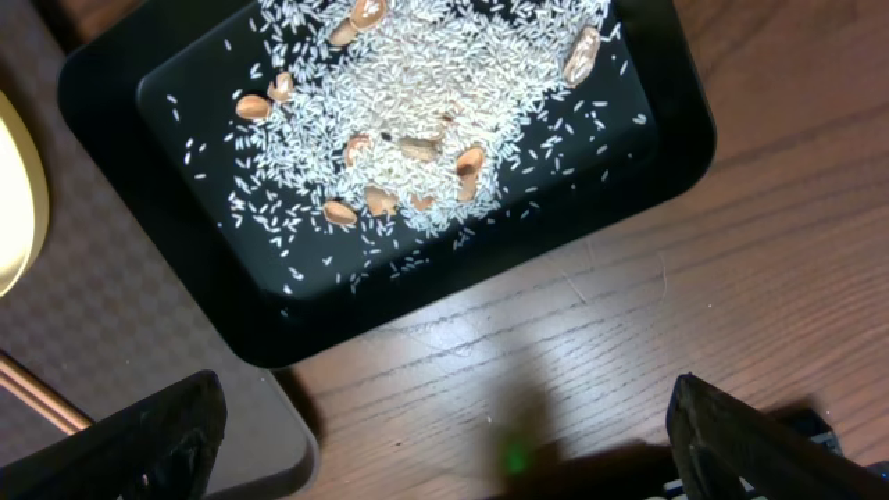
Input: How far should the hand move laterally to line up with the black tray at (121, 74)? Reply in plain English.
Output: The left-right offset of the black tray at (121, 74) with respect to the end effector is 16.9 centimetres to the left.
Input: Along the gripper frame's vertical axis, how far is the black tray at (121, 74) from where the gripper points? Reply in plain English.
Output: The gripper's vertical error to the black tray at (121, 74), expressed in its own frame, is 5.7 centimetres up.
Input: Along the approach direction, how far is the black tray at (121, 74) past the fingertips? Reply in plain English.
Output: The gripper's remaining advance to be level with the black tray at (121, 74) is 17.8 centimetres.
